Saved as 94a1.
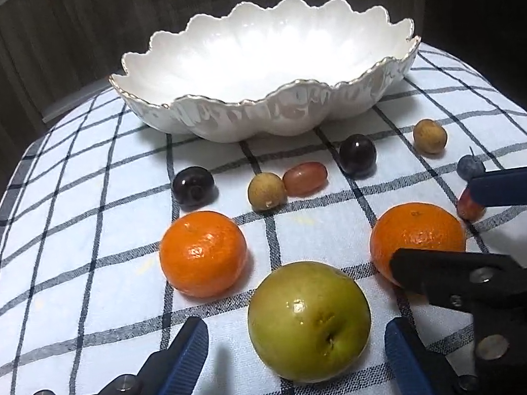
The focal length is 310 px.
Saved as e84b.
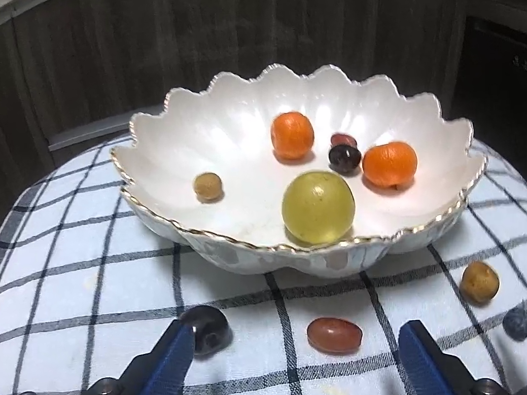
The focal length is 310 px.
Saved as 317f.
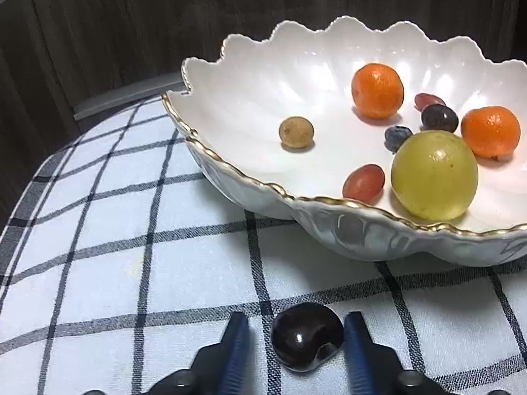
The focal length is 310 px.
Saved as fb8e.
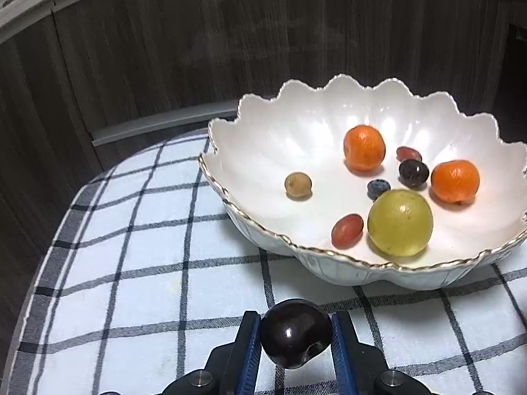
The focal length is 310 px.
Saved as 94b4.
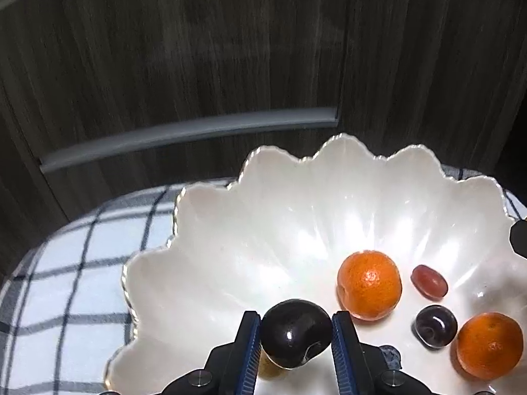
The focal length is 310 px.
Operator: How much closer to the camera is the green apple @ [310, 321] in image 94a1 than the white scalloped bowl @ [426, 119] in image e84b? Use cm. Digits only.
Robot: 16
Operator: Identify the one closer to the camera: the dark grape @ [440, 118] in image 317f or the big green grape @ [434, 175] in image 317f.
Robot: big green grape
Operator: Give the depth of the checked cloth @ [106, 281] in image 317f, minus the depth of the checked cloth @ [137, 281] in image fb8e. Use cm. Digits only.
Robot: -7
